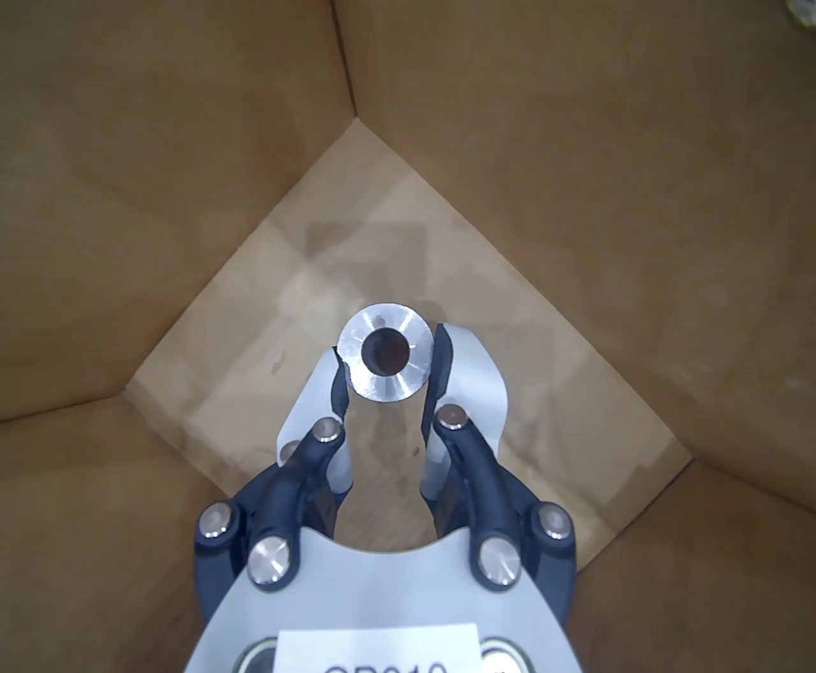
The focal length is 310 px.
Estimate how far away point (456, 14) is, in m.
0.071
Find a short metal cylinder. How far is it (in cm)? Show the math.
Pixel: (384, 361)
Endpoints: (385, 303), (385, 401)
Apparent span = 401 - 303 = 98 px
True span ≈ 3.5 cm
Distance from the camera = focal length * true span / apparent span = 310 * 3.5 / 98 = 11.1 cm
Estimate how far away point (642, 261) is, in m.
0.092
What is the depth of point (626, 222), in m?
0.085
